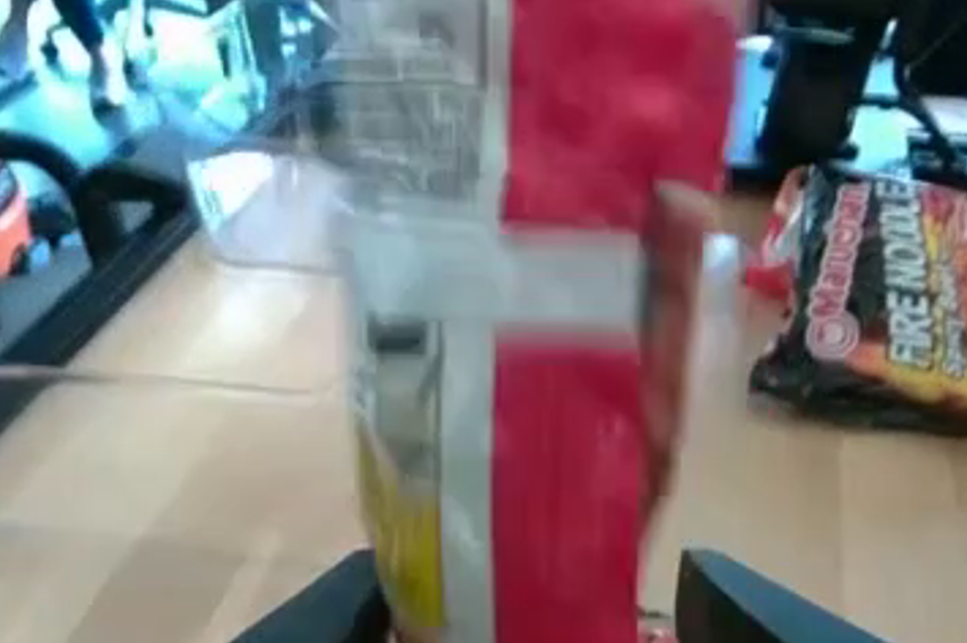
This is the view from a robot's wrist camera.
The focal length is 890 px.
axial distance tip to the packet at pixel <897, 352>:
297 mm
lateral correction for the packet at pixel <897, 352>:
Right
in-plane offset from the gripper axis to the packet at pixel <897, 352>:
Right: 195 mm and down: 50 mm
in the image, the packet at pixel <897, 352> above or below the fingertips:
Above
